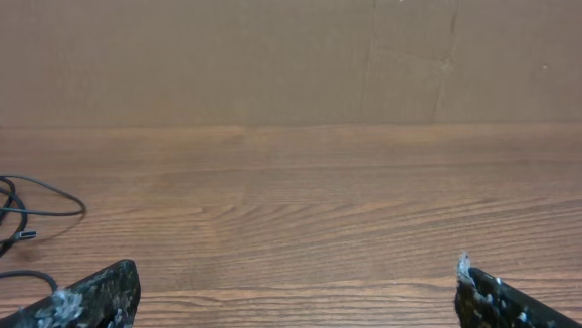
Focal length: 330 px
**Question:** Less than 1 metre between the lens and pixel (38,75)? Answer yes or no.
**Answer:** Yes.

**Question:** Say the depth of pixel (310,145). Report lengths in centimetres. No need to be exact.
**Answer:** 55 centimetres.

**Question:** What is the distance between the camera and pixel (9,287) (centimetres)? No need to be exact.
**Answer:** 30 centimetres.

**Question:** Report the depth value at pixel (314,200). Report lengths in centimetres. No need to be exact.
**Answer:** 41 centimetres.

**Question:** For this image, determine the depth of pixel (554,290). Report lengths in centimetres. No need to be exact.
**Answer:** 29 centimetres.

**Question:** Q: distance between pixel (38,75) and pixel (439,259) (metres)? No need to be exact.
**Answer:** 0.68 metres.

